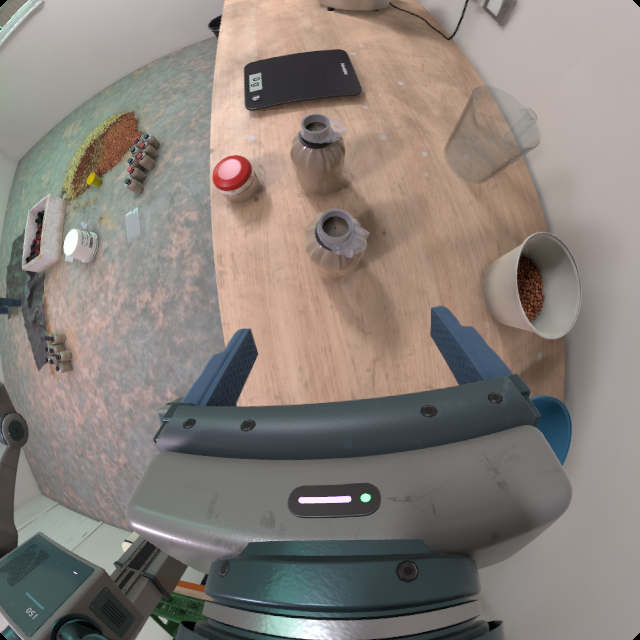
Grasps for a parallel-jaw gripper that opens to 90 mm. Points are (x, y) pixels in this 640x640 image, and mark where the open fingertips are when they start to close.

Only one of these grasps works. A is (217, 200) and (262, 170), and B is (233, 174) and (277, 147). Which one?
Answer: A

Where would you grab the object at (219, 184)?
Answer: [[214, 195], [259, 165]]

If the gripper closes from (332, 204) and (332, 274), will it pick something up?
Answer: Yes

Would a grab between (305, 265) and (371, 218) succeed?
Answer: Yes

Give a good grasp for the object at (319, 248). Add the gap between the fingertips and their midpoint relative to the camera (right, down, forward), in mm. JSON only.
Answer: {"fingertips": [[326, 275], [341, 201]], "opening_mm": 85, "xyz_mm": [15, -87, 276]}

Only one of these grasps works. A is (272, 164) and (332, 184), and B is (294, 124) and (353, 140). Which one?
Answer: B

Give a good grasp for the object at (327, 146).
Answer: [[282, 151], [354, 135]]

